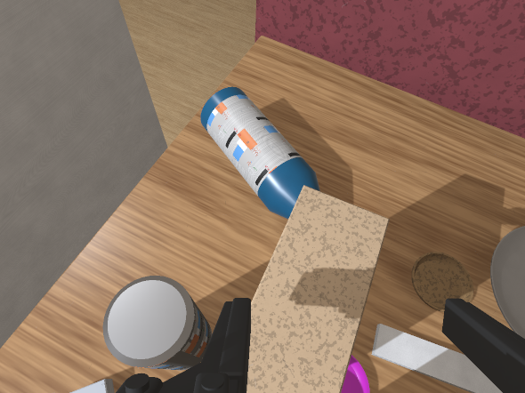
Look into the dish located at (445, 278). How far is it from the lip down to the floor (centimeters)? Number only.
0.9
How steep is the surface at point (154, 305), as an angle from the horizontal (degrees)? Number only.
0
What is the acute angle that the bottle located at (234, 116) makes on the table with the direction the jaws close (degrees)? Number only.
54
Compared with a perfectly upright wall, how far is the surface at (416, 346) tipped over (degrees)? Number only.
90
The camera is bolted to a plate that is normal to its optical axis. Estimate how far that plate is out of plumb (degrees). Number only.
60
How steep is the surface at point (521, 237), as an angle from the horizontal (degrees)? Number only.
32
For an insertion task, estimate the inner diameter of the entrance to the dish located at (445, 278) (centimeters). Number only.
6.1
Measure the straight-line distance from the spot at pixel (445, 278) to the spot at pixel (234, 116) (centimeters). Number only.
29.1
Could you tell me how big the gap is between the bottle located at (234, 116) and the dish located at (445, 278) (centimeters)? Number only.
9.2
